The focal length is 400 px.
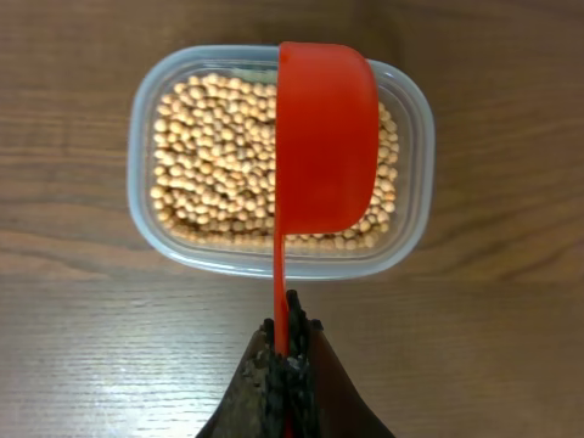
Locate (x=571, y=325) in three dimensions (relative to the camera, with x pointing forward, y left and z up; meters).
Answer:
(0.309, -0.214, -0.082)

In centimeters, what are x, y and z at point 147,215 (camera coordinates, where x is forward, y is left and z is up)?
(20.4, 7.6, 0.2)

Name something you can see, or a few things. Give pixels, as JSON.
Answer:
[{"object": "clear plastic tub", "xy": [415, 231]}, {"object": "red scoop", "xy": [326, 135]}]

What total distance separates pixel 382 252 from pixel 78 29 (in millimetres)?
247

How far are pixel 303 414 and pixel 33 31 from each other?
0.31 meters

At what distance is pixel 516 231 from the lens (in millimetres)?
300

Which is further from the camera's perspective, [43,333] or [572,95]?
[572,95]

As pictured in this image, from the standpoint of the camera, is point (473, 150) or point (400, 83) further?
point (473, 150)

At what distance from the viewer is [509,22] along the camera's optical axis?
0.29 meters

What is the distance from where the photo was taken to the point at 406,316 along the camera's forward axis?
0.29 meters

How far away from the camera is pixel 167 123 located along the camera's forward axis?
0.21 metres

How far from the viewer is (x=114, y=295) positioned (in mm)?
271

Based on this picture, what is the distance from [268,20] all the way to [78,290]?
0.754 ft

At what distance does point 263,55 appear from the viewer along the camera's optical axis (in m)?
0.21

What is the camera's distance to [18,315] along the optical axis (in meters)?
0.27

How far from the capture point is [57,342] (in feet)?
0.88

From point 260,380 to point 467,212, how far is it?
262 mm
